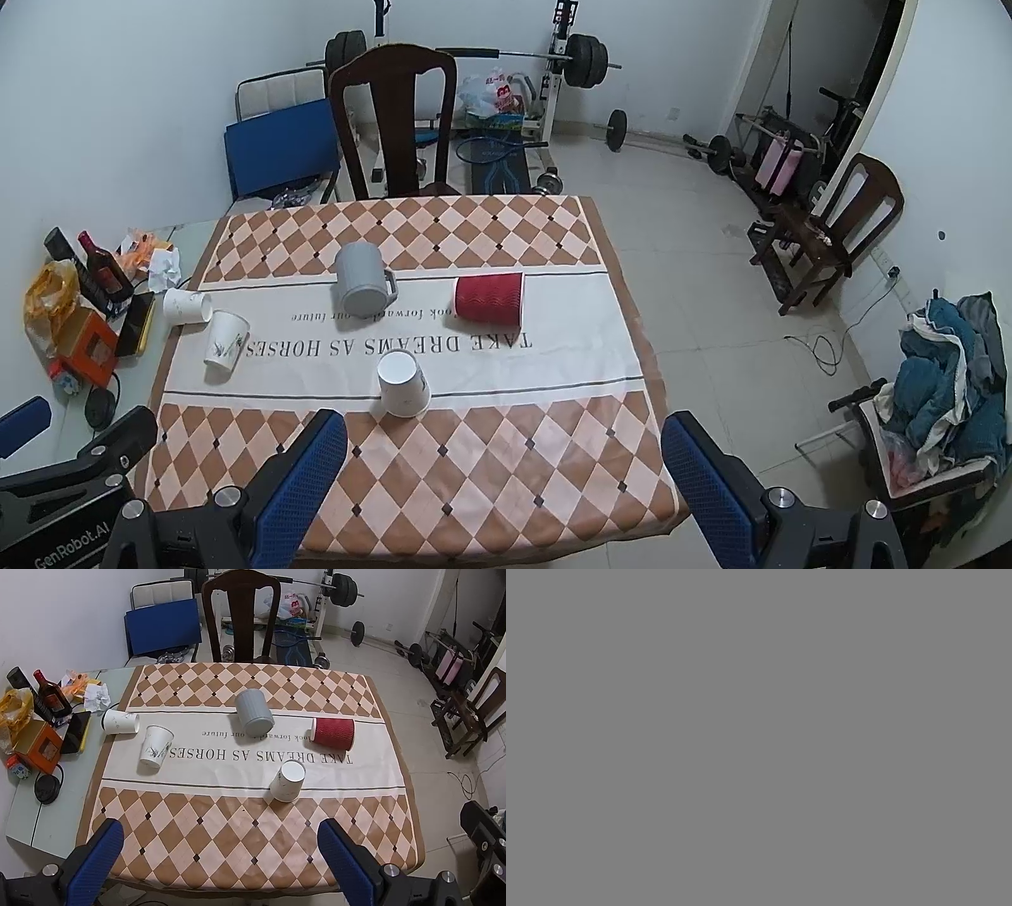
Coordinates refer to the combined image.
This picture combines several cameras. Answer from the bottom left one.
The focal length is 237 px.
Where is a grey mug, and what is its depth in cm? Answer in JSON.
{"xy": [254, 718], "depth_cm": 53.5}
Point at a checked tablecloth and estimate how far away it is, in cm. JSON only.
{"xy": [217, 836], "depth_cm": 46.4}
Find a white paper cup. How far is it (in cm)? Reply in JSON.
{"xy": [287, 781], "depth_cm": 43.9}
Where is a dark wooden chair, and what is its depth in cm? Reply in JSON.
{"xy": [241, 613], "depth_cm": 105.2}
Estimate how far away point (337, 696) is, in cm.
67.0
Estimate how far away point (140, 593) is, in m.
1.151
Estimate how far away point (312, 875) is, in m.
0.407
